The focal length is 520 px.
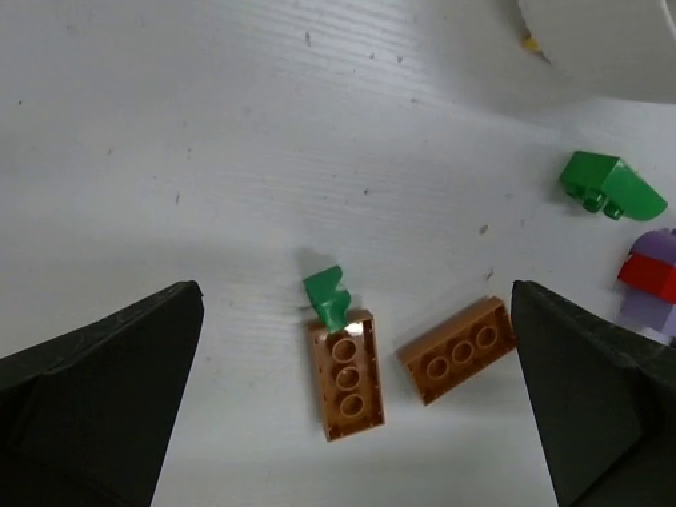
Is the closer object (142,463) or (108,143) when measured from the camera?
(142,463)

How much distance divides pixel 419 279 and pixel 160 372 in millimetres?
166

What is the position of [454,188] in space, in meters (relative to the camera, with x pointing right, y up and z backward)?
(0.059, 0.033, -0.262)

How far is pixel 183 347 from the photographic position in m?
0.144

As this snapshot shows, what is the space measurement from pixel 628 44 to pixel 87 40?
0.202 metres

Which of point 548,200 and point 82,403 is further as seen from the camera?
point 548,200

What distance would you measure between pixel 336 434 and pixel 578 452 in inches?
7.17

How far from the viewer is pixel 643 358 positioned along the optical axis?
85 millimetres

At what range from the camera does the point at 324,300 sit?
0.229 meters

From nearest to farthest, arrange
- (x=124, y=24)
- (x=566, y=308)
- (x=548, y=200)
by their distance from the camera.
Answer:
(x=566, y=308) → (x=124, y=24) → (x=548, y=200)

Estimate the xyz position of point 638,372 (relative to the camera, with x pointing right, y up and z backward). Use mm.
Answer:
(46, -19, -78)

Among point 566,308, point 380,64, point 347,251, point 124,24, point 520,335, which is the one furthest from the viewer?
point 347,251

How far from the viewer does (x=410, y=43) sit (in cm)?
23.4

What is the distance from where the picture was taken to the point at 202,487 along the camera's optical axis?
26.7 cm

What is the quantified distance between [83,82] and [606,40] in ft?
0.657

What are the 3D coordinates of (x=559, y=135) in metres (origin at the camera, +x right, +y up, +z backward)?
(0.119, 0.064, -0.271)

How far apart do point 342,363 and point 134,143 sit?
0.139 metres

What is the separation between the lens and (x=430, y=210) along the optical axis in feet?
0.857

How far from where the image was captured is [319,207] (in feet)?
0.800

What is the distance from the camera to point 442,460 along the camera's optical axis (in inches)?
12.21

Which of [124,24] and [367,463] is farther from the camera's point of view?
[367,463]

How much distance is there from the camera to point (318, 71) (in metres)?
0.226

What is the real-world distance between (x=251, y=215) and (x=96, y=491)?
14.8 centimetres
